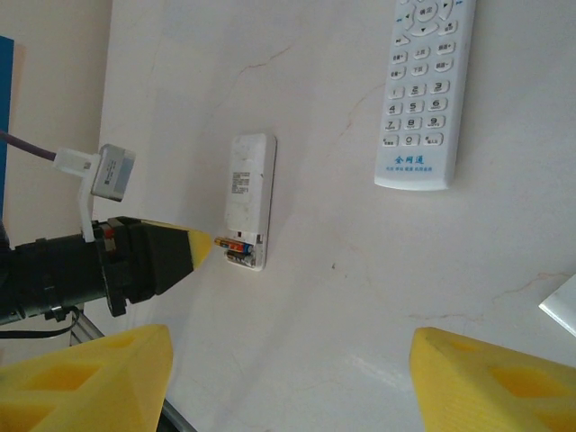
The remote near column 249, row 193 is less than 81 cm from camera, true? Yes.
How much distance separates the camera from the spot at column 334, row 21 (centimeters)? 29.1 cm.
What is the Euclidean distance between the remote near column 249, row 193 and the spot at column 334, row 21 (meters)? 0.164 m.
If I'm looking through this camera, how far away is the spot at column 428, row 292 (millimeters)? 230 mm.
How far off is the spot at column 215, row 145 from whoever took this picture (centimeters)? 39.9 cm.
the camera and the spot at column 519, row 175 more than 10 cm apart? Yes.
